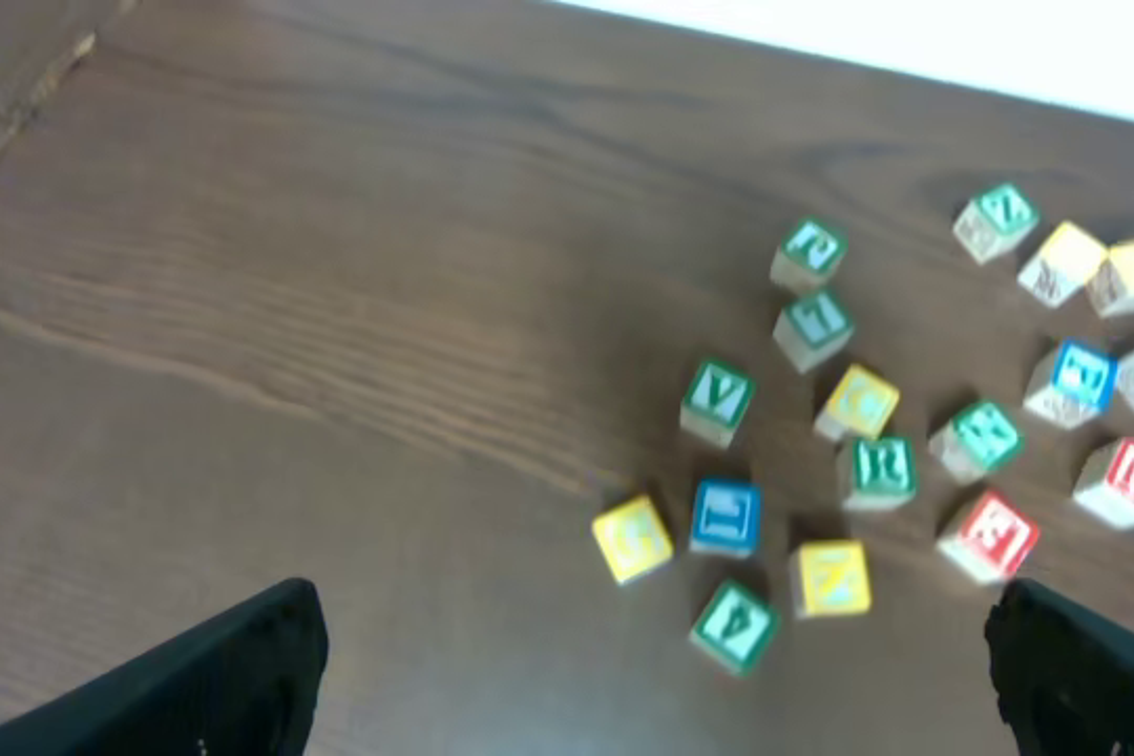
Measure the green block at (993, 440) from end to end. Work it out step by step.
Real span ≈ 3.1 cm
Edge pixels: (970, 408), (1006, 459)
Span in the image = √((1006 − 970)² + (459 − 408)²) = 62 px
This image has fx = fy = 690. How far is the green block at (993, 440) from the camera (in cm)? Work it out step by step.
Distance from the camera = focal length × real span / span in the image = 690 × 3.1 / 62 = 34.5 cm
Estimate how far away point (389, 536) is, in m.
0.355
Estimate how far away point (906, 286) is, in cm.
41.7
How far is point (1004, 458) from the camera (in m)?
0.344
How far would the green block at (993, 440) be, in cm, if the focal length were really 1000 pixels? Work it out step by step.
Distance from the camera = focal length × real span / span in the image = 1000 × 3.1 / 62 = 50.0 cm
